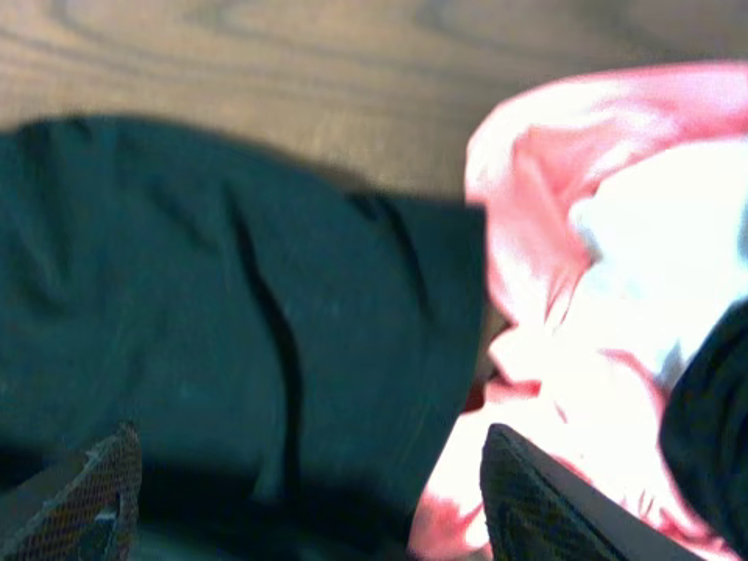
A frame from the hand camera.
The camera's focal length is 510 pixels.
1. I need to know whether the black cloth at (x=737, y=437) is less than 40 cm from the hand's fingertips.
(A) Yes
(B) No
A
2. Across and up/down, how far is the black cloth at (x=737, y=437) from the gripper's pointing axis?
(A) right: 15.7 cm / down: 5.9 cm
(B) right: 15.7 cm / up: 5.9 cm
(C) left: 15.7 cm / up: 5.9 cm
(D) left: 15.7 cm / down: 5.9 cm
A
